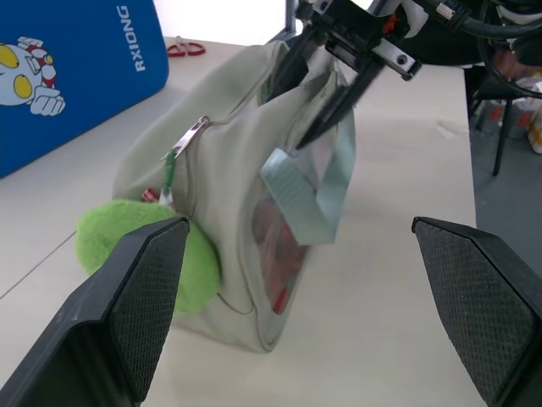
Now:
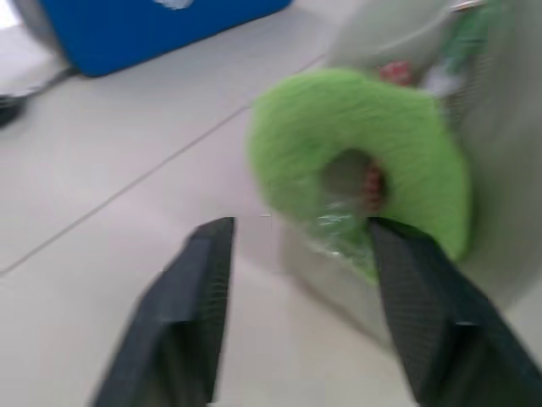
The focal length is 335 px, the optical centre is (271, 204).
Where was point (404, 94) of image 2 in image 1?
[140, 210]
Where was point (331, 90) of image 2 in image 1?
[96, 217]
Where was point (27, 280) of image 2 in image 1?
out of view
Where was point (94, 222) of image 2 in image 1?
out of view
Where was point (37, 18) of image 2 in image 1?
out of view
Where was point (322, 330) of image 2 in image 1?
[176, 361]
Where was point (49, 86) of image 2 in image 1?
out of view
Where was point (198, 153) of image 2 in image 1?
hidden
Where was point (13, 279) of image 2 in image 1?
out of view
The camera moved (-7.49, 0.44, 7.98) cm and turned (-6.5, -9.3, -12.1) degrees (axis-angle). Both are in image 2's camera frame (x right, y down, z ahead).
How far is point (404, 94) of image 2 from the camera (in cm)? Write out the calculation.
Match in image 1: (140, 210)
Lens distortion: small
Without the rotation = (140, 210) rotated by (6.5, 9.3, 12.1) degrees = (204, 152)
Parallax in x = 204 - 404 = -200 px
Pixels from centre = 204 - 271 = -67 px
Depth = (focal length * move right - pixels from centre * move ahead) / parallax = (335 * (-7.49) - (-67) * 7.98) / (-200) = (-2509.15 - (-534.66)) / (-200) = -1974.49 / (-200) = 9.9 cm
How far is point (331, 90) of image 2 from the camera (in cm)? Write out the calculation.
Match in image 1: (96, 217)
Lens distortion: small
Without the rotation = (96, 217) rotated by (6.5, 9.3, 12.1) degrees = (164, 150)
Parallax in x = 164 - 331 = -167 px
Pixels from centre = 164 - 271 = -107 px
Depth = (focal length * move right - pixels from centre * move ahead) / parallax = (335 * (-7.49) - (-107) * 7.98) / (-167) = (-2509.15 - (-853.86)) / (-167) = -1655.29 / (-167) = 9.9 cm
